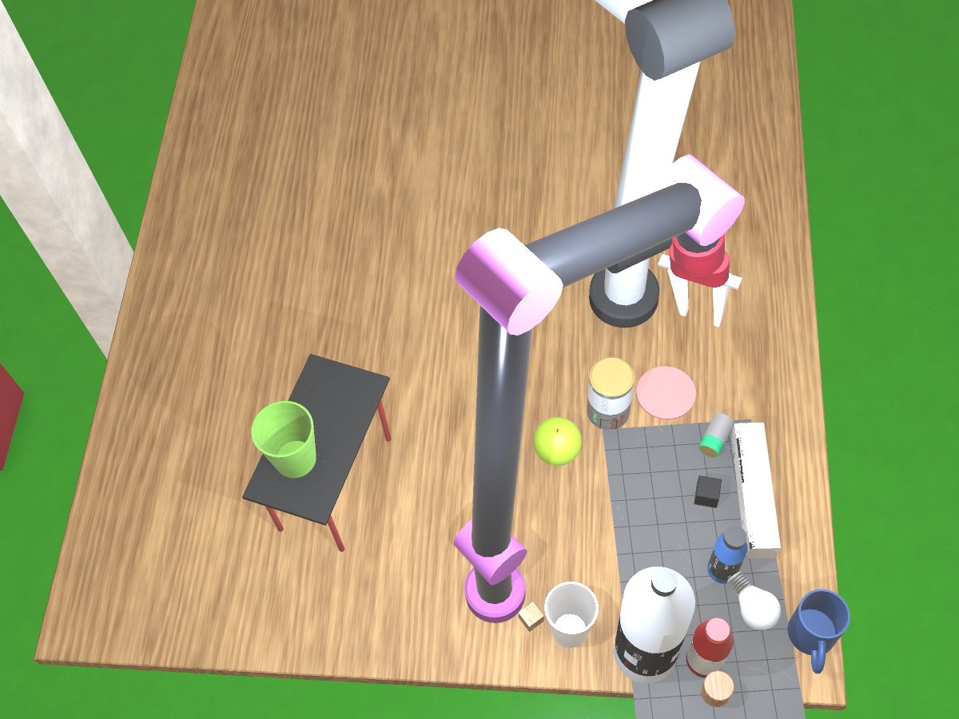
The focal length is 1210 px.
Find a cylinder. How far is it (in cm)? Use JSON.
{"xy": [717, 689], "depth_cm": 162.5}
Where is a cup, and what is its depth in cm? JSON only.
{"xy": [286, 437], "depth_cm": 167.3}
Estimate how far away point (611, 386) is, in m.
1.761
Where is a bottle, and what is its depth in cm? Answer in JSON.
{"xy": [728, 554], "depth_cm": 164.7}
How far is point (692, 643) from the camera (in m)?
1.612
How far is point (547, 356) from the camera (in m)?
1.930
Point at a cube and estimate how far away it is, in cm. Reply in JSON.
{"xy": [531, 617], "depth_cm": 169.9}
